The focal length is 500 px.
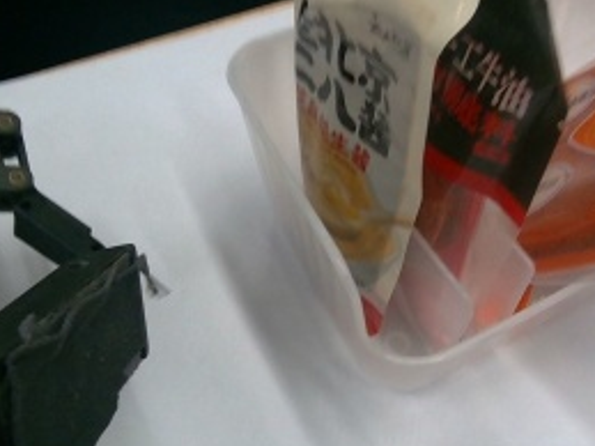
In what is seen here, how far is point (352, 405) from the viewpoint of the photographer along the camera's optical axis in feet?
0.682

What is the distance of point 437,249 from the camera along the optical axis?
19.2 centimetres

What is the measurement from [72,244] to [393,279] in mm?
121

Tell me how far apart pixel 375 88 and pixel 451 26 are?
0.039 meters

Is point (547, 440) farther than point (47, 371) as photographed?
Yes

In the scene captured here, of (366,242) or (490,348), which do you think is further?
(490,348)

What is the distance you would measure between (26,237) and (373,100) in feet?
0.457

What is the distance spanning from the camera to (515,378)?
20.8 cm

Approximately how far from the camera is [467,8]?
0.345ft

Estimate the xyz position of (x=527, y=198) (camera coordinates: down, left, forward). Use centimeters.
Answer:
(-0.7, -7.0, 14.6)

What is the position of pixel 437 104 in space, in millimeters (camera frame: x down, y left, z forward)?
(-39, -46, 161)

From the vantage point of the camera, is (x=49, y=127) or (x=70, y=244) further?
(x=49, y=127)

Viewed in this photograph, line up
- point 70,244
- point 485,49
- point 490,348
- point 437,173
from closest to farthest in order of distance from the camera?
point 485,49
point 437,173
point 70,244
point 490,348

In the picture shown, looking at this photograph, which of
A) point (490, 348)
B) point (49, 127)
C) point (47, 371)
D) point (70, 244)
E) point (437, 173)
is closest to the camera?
point (47, 371)

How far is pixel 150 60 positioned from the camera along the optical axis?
37.3 cm

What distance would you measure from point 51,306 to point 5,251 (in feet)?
0.762

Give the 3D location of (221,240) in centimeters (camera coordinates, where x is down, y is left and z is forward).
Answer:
(0.9, 3.9, 26.6)

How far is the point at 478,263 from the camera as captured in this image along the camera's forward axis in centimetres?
18.4

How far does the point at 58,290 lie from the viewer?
7.6cm

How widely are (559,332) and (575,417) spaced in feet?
0.126

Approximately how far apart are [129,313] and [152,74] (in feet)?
1.019

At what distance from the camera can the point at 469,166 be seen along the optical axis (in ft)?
0.515

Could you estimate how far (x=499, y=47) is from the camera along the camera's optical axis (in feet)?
0.444
